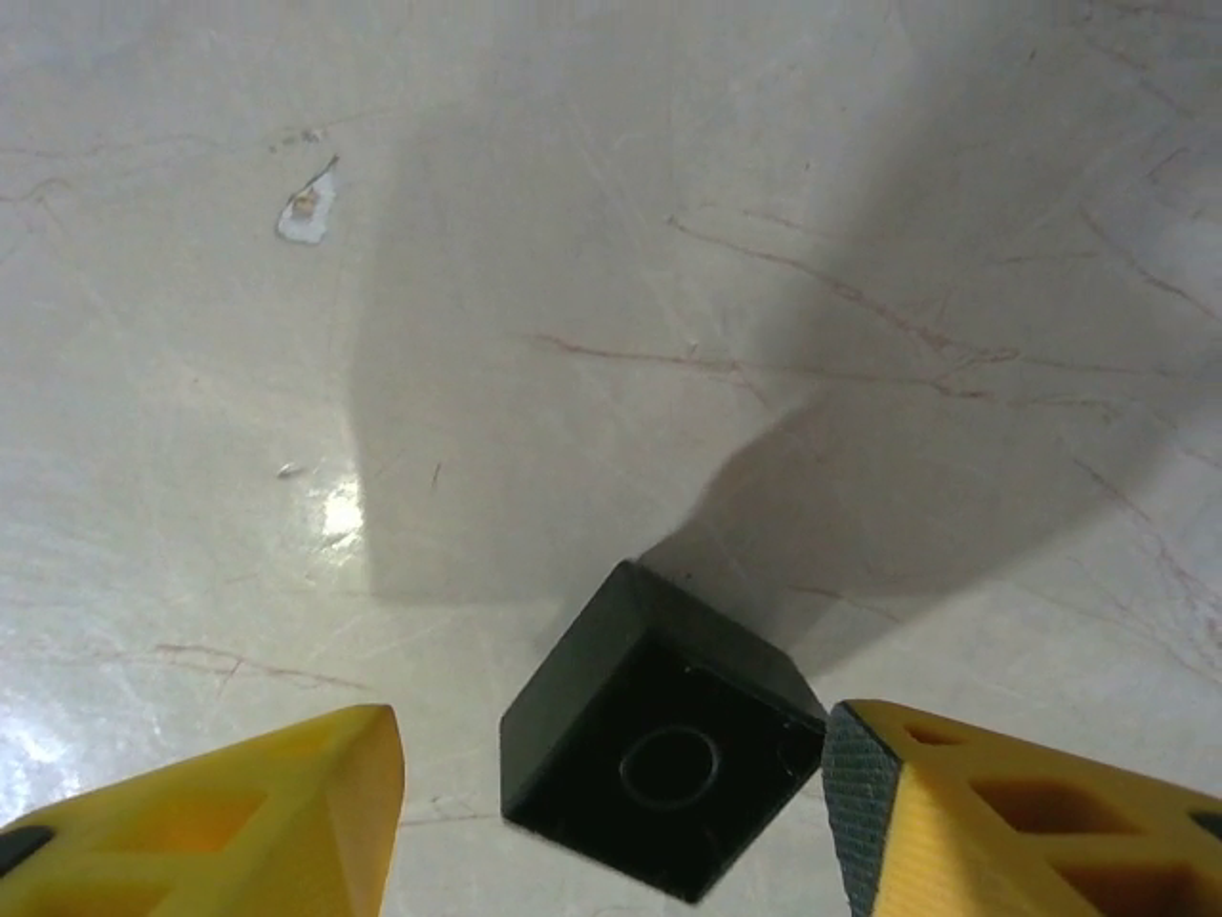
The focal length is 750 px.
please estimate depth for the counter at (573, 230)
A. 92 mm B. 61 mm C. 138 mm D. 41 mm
A
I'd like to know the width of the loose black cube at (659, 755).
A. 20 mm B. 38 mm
B
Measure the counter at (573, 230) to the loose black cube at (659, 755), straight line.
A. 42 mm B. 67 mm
B
